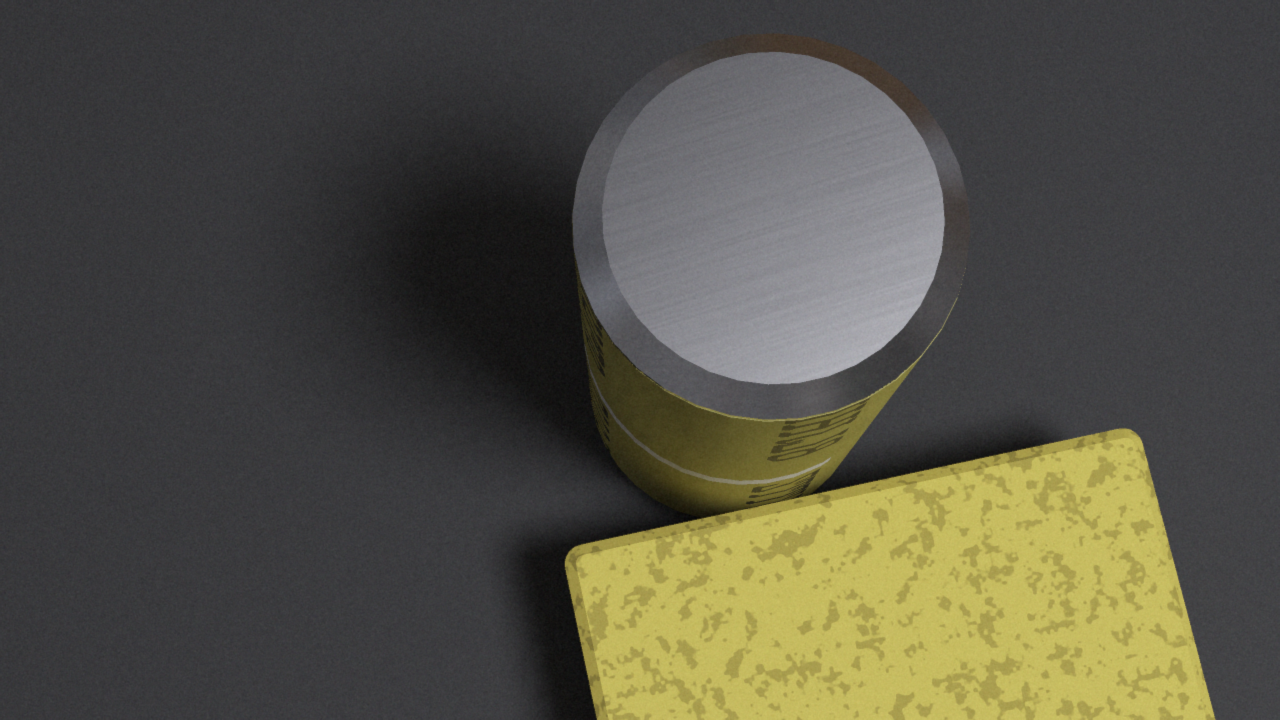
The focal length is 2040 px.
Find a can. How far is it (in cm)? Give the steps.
Position in the image: (760, 265)
Edges: (578, 293), (968, 247)
Size in pixels = sqrt((968 - 578)**2 + (293 - 247)**2) = 393 px
Physical size ~ 5.2 cm
Distance = focal length * physical size / size in pixels = 2040 * 5.2 / 393 = 27.0 cm
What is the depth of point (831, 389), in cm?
26.6
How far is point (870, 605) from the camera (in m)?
0.36
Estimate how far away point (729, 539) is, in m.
0.36
